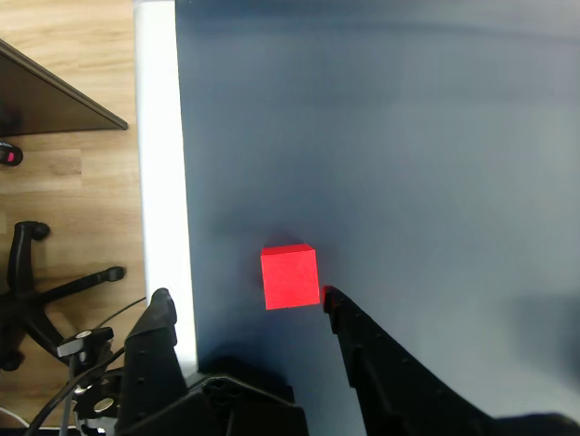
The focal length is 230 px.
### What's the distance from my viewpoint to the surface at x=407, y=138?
Approximately 21.6 centimeters.

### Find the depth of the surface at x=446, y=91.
I'd estimate 21.6 centimeters.

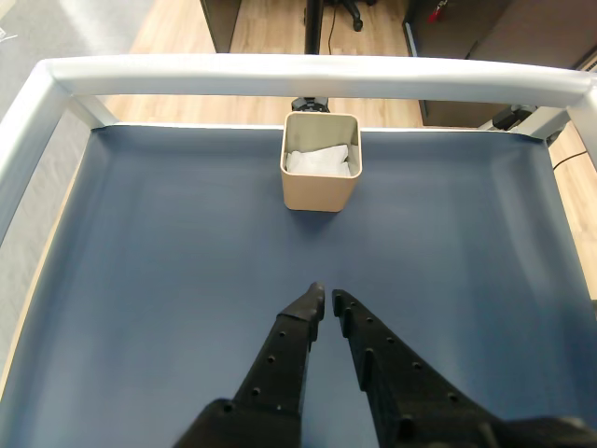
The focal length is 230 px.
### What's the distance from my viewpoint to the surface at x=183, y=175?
Approximately 23.0 centimeters.

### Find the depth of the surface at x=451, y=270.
I'd estimate 20.7 centimeters.

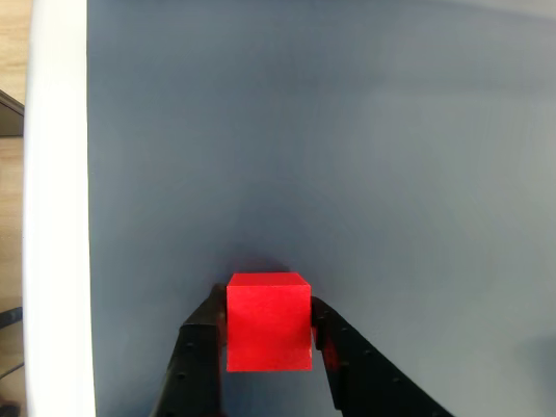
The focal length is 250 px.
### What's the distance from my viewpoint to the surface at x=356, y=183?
Approximately 17.9 centimeters.

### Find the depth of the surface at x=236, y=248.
I'd estimate 16.2 centimeters.

